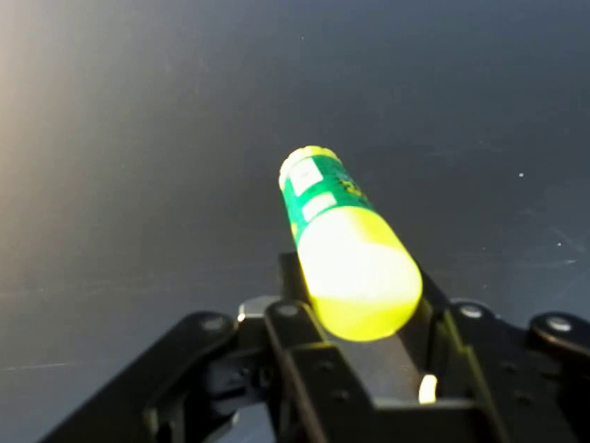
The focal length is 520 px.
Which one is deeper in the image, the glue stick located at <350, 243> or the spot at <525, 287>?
The spot at <525, 287>.

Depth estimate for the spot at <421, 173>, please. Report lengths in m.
0.324 m.

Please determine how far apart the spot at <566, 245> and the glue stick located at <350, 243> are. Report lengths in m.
0.273 m.

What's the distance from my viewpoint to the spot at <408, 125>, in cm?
31.2 cm.

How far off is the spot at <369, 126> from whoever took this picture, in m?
0.310 m.

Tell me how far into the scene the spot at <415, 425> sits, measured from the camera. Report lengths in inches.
3.6 in.

